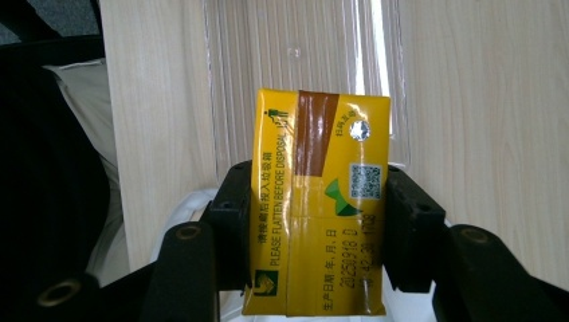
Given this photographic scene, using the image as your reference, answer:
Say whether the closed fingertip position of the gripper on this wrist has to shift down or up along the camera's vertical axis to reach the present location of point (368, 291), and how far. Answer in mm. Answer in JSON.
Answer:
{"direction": "down", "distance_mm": 26}

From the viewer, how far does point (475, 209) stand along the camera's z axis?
323 mm

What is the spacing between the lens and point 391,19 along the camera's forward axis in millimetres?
309

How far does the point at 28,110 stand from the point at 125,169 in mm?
156

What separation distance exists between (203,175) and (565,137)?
40.5 centimetres

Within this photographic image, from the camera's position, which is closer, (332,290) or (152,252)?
(332,290)

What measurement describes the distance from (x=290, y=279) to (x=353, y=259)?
0.053ft

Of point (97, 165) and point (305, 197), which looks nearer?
point (305, 197)

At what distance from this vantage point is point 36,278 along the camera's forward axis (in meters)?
0.33

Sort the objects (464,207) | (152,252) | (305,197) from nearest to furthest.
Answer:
(305,197) → (152,252) → (464,207)

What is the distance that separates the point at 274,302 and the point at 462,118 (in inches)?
12.90

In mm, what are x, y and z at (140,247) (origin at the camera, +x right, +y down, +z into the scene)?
(-146, 88, 294)

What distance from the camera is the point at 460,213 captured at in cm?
32.2

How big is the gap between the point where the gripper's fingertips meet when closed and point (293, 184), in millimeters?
42

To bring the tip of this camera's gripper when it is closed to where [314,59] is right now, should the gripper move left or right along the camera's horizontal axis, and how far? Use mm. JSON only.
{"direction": "right", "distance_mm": 23}

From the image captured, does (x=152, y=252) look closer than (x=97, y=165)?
Yes

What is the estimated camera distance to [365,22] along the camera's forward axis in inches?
12.09

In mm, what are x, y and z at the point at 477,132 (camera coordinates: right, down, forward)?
(214, -32, 321)

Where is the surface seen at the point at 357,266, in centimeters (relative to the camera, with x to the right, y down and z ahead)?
(1.8, 2.6, 7.1)

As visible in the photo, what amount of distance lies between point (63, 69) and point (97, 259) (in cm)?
25.3

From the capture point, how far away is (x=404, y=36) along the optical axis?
311 mm

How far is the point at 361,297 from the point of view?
0.07 metres

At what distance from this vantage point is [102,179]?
1.242 feet

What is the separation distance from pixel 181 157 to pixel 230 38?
5.15 inches

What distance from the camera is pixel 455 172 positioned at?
1.051ft

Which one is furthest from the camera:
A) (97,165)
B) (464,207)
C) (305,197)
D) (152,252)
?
(97,165)

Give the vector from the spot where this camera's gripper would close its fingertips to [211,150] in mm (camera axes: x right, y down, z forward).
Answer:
(-83, -17, 185)
